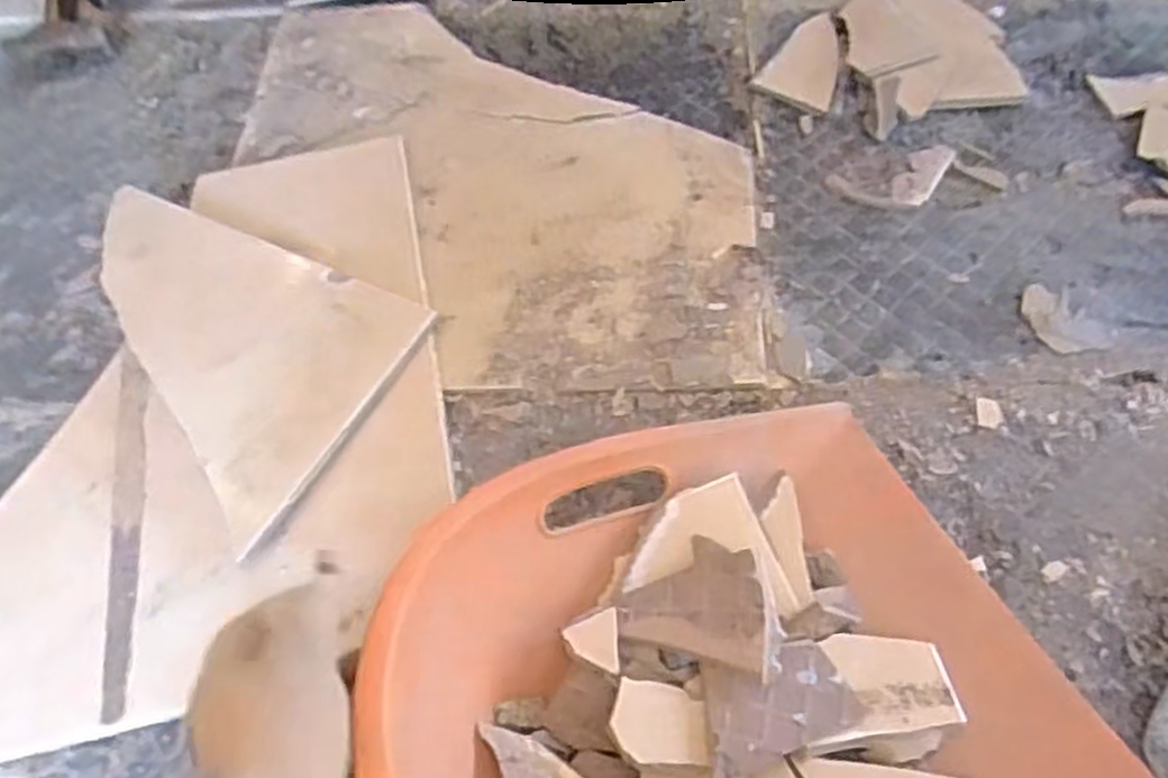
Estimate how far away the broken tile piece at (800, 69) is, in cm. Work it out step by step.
Opposite edges: (822, 12), (822, 114)
Physical size ≈ 10.1 cm
Apparent size = 114 − 12 = 102 px
Focal length ≈ 840 px
Depth = focal length × physical size / apparent size = 840 × 10.1 / 102 = 83.2 cm
